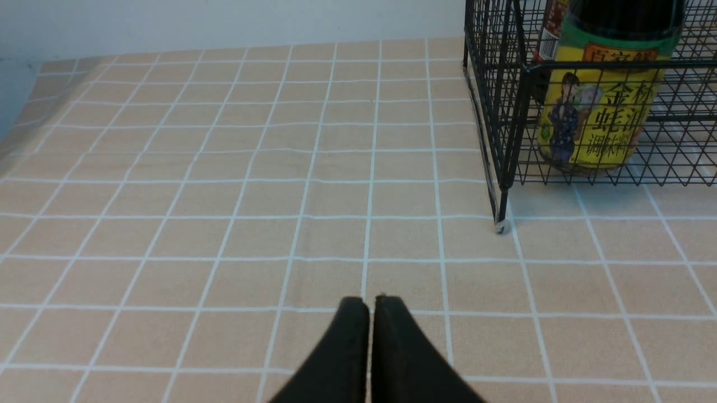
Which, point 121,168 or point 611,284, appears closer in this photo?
point 611,284

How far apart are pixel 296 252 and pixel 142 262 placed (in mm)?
94

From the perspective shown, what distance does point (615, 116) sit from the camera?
0.284 metres

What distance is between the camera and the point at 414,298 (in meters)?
0.285

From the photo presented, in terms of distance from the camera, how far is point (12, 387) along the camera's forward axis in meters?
0.250

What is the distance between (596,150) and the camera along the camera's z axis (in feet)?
0.990

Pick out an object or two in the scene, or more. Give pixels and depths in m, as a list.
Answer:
- small bottle (602, 106): 0.280 m

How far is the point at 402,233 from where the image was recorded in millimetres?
324

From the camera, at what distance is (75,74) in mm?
499

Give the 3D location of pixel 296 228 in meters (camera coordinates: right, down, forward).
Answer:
(-0.042, 0.014, 0.328)

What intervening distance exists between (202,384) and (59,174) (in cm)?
22.4

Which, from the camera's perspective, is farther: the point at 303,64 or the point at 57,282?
the point at 303,64

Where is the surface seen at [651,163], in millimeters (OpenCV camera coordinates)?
(208, -32, 364)

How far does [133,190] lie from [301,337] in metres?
0.181

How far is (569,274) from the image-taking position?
0.966 ft

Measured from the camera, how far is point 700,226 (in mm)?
320

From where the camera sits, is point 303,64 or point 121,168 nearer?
point 121,168

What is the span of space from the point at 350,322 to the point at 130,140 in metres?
0.370
